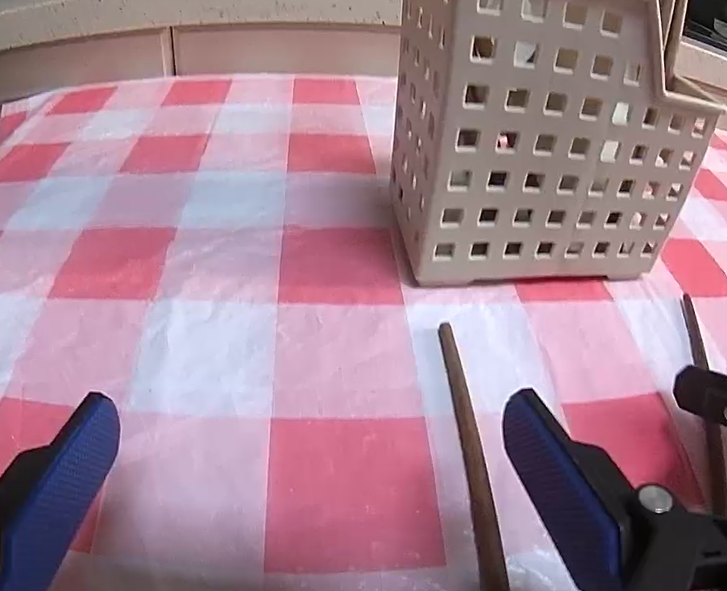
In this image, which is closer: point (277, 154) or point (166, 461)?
point (166, 461)

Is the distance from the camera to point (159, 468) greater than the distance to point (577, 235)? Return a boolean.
false

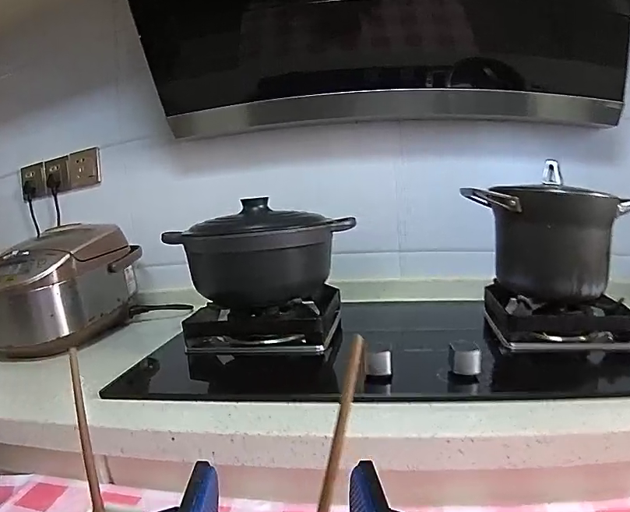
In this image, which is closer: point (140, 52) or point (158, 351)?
point (158, 351)

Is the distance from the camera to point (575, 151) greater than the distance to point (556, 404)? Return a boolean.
true

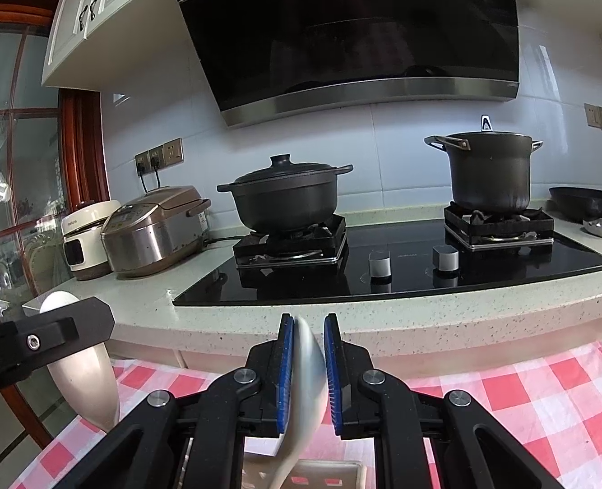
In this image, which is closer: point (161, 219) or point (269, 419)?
point (269, 419)

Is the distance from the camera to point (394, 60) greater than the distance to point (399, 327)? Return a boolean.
true

